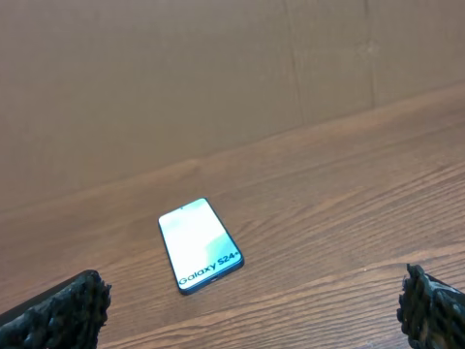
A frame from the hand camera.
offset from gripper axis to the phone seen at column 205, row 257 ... 0.058 m to the left and 0.167 m down.
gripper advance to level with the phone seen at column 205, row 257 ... 0.207 m.
